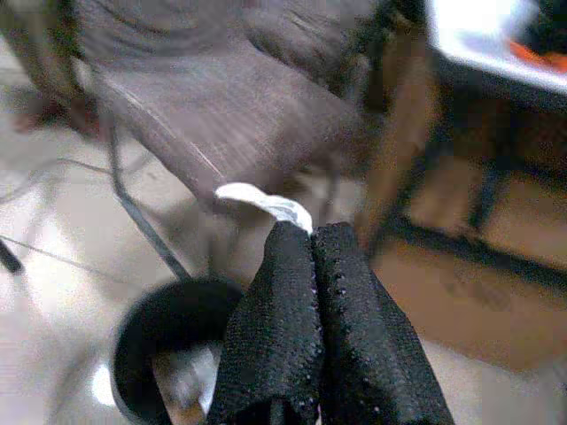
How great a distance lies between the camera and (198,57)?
2.599 feet

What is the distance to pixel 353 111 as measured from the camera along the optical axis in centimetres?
75.2

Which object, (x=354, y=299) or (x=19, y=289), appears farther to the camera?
(x=19, y=289)

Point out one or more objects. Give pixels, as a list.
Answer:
- white paper scrap [266, 204]

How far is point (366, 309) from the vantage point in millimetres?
63

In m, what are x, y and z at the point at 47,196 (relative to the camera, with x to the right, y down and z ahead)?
(-0.617, -0.034, 0.941)

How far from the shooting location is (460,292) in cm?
73.1

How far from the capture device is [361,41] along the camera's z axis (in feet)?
3.675

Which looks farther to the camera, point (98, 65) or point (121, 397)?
point (98, 65)

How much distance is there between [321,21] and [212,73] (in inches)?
16.93

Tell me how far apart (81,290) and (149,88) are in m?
0.479

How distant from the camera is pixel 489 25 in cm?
35.0

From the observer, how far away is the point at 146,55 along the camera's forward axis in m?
0.731

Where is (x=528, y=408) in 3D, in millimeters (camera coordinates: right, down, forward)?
(556, 450, 803)

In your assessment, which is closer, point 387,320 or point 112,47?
point 387,320

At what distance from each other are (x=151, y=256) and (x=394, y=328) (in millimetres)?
892

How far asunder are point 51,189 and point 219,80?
1.895 ft

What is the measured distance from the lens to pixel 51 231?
34.79 inches
